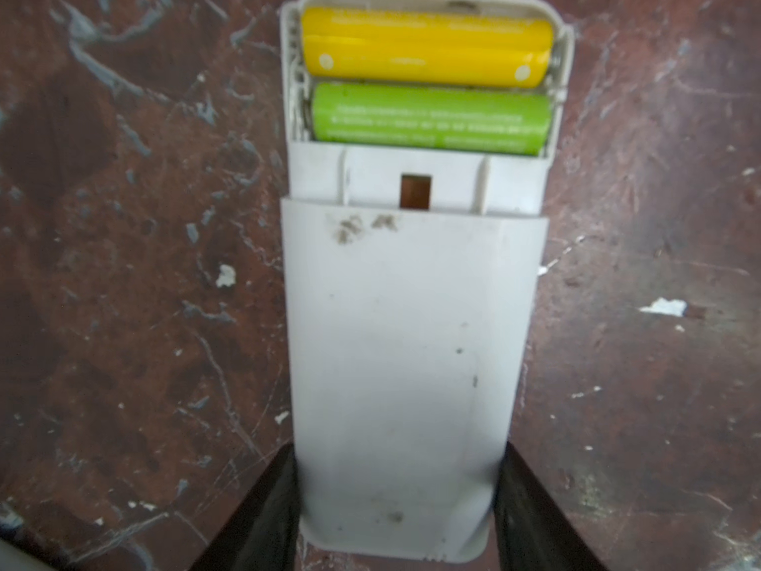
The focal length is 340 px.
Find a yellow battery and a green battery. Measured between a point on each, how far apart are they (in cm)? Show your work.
Yellow battery: at (358, 43), depth ≈ 5.9 cm
Green battery: at (368, 114), depth ≈ 6.1 cm
Gap in the image plane ≈ 1.1 cm
Depth gap = 6.1 − 5.9 = 0.2 cm
Straight-line distance = √(gap in the image plane² + depth gap²) = √(1.1² + 0.2²) = 1.1 cm
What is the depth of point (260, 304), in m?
0.089
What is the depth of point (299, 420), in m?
0.080
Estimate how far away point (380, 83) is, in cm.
6.3
